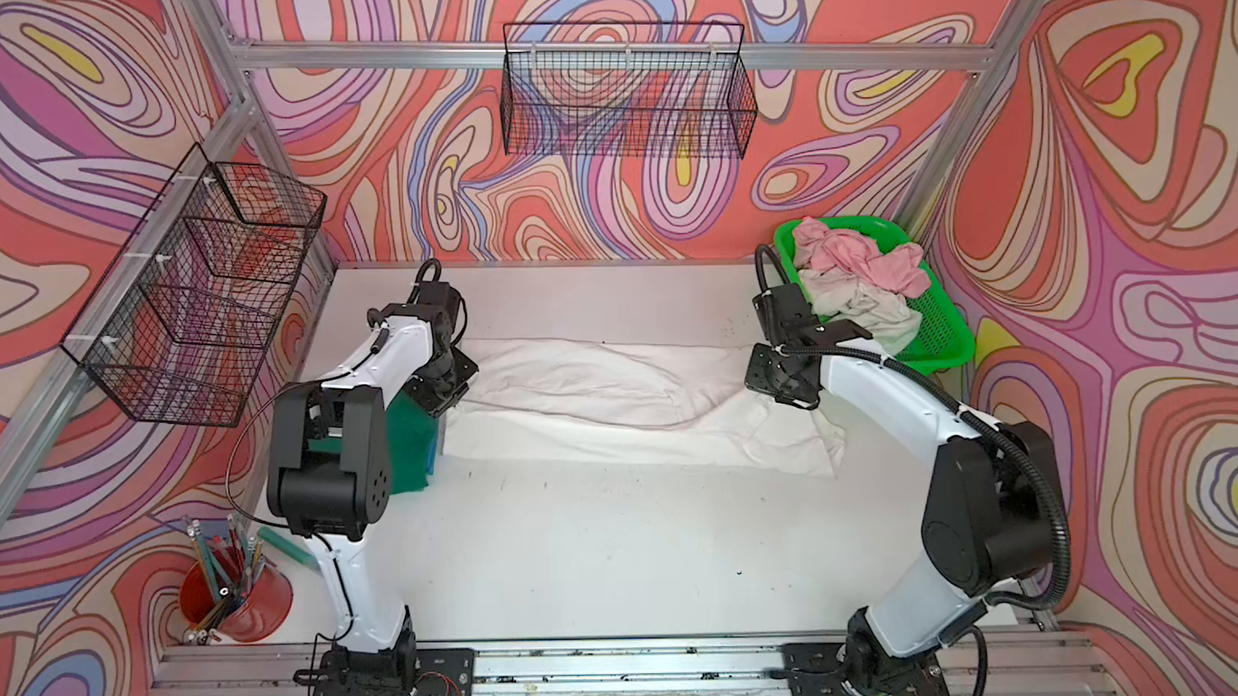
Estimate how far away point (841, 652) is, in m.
0.764
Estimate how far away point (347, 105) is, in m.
1.004
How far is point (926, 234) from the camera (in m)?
1.148
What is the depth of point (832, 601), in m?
0.831
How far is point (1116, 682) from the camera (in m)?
0.745
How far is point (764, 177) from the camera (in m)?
1.143
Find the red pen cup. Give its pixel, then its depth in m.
(260, 614), 0.786 m
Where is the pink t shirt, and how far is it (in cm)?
(900, 269), 112.8 cm
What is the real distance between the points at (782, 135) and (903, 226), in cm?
35.4
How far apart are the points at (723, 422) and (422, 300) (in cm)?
52.0
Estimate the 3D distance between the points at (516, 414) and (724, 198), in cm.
60.2
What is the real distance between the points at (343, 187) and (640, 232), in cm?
60.3
